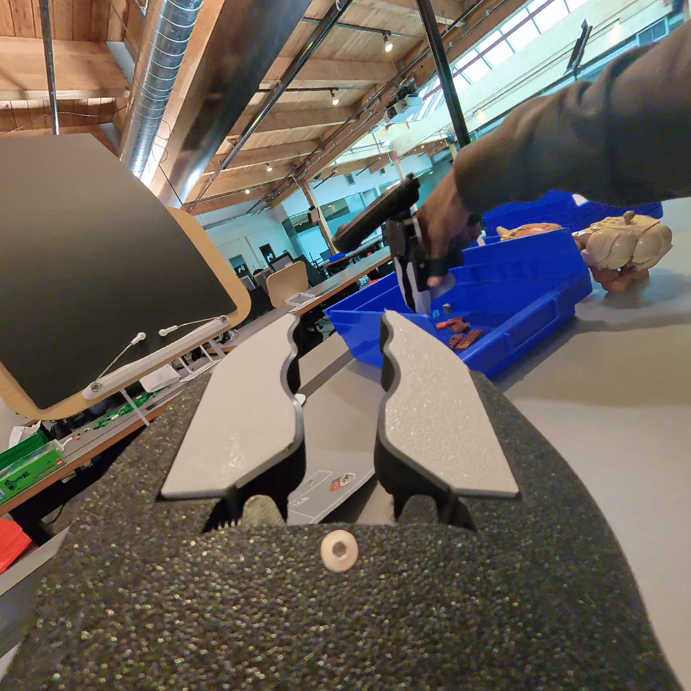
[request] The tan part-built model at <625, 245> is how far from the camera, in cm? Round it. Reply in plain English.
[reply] From the viewpoint of this photo, the tan part-built model at <625, 245> is 35 cm away.
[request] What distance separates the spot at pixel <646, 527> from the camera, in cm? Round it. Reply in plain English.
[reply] The spot at pixel <646, 527> has a depth from the camera of 16 cm.
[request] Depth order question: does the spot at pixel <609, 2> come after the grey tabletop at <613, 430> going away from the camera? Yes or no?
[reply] yes
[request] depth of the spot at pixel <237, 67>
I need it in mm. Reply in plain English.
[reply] Relative to the camera, the spot at pixel <237, 67> sits at a depth of 2452 mm.
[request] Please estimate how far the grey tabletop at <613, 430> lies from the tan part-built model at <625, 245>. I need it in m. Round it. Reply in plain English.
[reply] The straight-line distance between the grey tabletop at <613, 430> and the tan part-built model at <625, 245> is 0.24 m.
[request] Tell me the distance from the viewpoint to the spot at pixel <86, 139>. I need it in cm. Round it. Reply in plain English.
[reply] The range from the camera to the spot at pixel <86, 139> is 54 cm.
